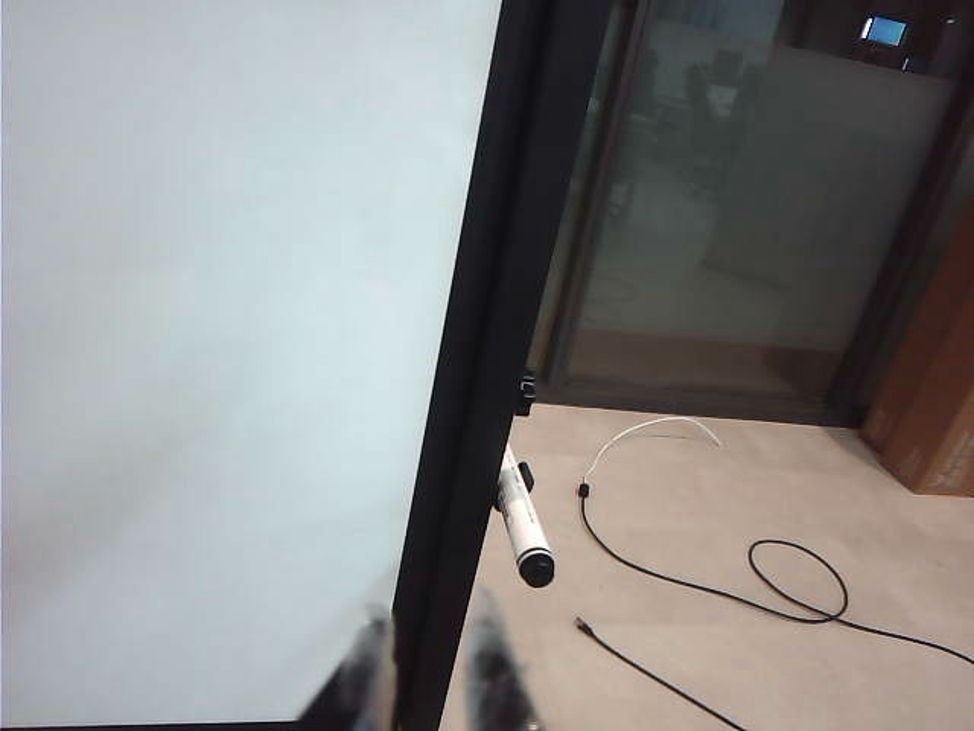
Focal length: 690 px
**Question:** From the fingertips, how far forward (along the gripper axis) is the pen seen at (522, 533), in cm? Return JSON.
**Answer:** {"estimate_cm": 15.2}

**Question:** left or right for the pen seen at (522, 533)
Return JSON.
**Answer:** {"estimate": "right"}

